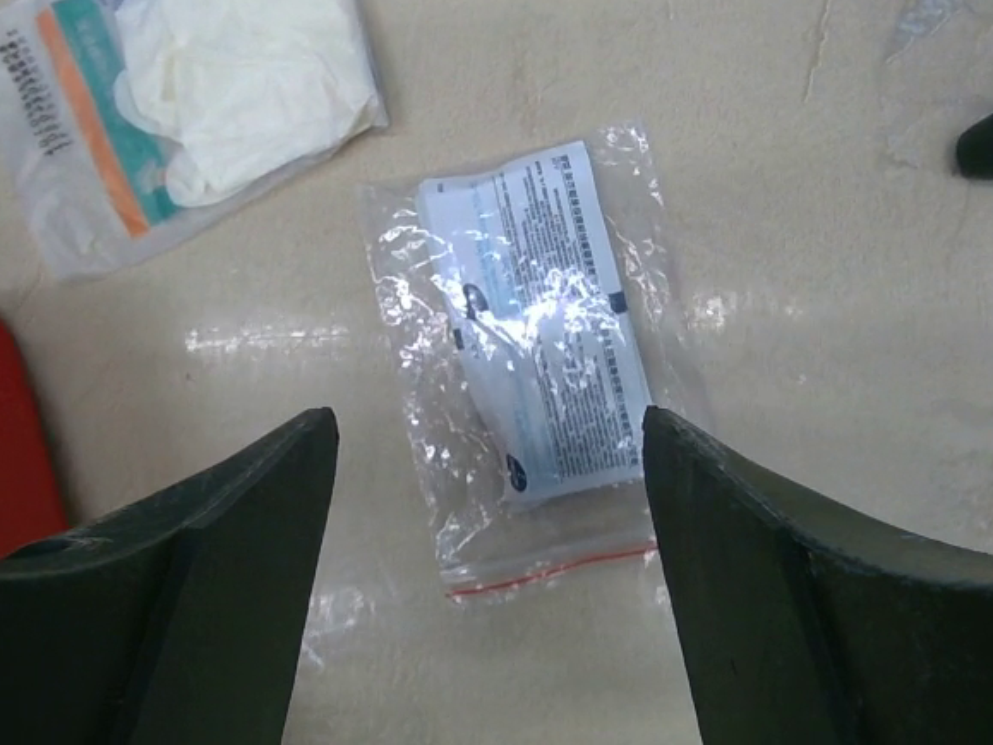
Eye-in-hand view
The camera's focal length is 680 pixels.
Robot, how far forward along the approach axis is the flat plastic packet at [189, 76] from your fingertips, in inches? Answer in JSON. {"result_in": 4.6}
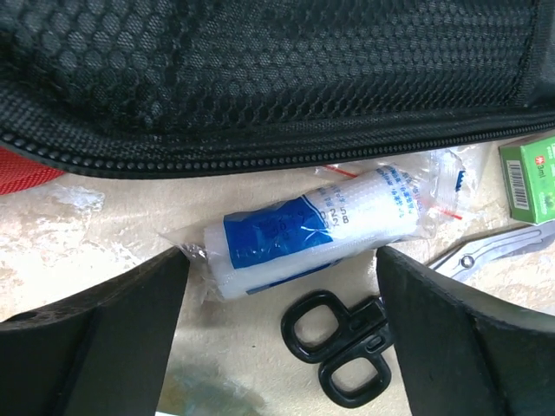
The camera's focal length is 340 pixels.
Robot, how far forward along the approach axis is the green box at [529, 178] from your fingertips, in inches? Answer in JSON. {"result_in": 0.9}
